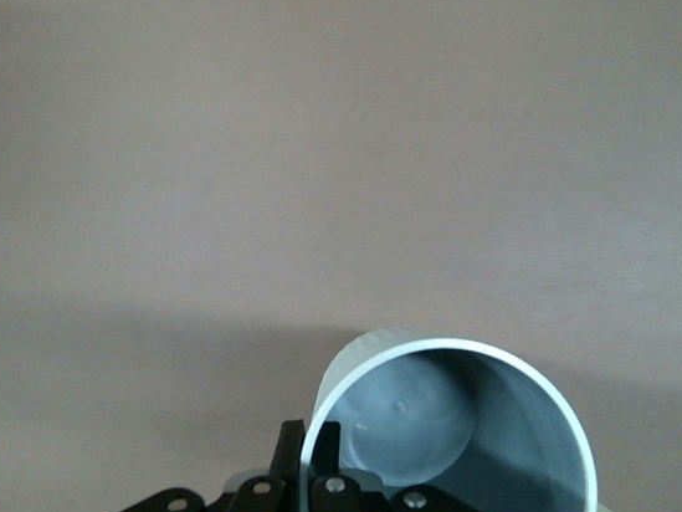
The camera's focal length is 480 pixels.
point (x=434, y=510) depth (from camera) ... 10cm
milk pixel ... No milk in this image
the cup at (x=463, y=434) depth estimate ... 20cm
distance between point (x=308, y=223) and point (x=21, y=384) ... 22cm
